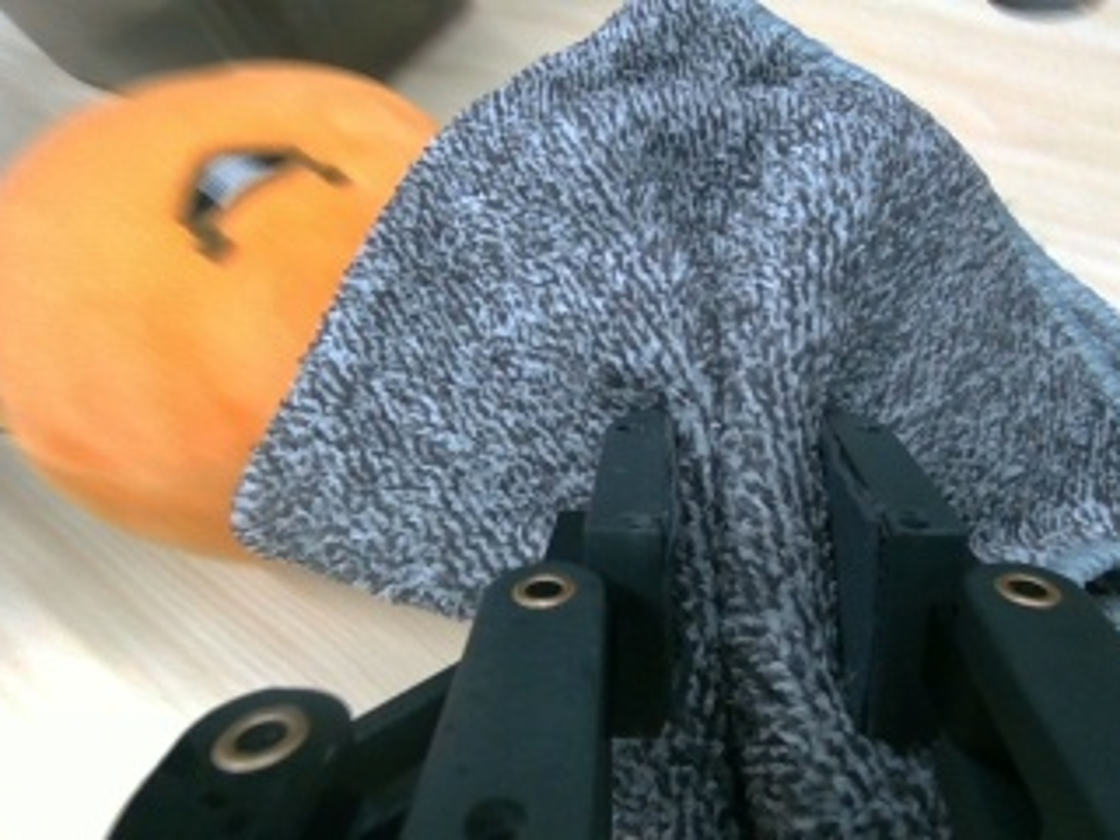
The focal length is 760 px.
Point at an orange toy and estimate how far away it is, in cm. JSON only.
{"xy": [155, 246], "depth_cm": 16.1}
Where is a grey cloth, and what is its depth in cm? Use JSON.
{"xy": [698, 236], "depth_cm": 11.2}
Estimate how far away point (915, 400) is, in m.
0.127
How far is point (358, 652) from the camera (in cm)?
19.6
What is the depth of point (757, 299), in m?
0.098
